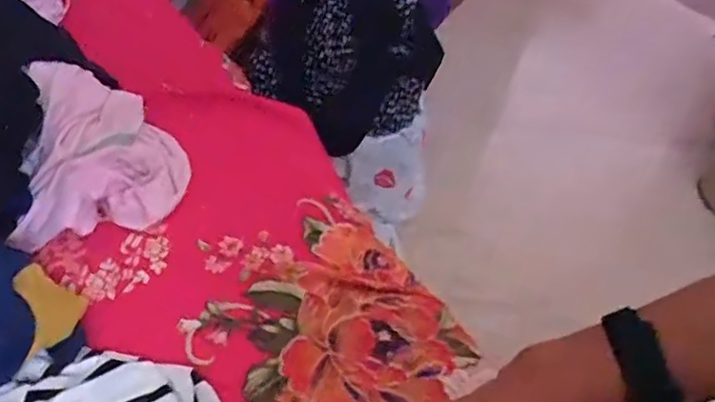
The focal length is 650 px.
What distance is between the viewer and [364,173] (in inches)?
47.69

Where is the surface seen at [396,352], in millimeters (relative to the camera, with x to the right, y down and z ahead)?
(33, 135, 582)

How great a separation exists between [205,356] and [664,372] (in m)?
0.345

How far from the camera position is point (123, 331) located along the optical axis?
0.562 m

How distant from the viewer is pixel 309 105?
1.175 m

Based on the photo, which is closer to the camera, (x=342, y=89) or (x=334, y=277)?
(x=334, y=277)

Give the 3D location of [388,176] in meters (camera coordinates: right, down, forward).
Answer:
(0.058, -0.047, 1.247)

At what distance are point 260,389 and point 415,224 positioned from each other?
2.825 feet

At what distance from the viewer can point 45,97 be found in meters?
0.638

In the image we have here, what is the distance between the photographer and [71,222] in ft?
1.956

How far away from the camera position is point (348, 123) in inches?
46.82

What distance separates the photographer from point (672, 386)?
16.11 inches

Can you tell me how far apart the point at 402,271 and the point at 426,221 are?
73.9 centimetres

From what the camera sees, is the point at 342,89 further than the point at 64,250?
Yes

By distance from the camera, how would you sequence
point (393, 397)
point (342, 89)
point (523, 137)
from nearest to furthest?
point (393, 397)
point (342, 89)
point (523, 137)

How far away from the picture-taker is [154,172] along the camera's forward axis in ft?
2.119

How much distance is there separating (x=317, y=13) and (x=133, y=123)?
19.75 inches

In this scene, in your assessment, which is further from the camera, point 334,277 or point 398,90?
point 398,90

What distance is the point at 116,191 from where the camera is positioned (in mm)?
616

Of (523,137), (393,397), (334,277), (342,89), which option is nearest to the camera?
(393,397)

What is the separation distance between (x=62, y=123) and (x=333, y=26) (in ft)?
1.788

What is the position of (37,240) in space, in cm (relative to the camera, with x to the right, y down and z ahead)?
(-29.9, 3.7, 59.0)

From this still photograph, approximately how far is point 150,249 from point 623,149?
1.317m
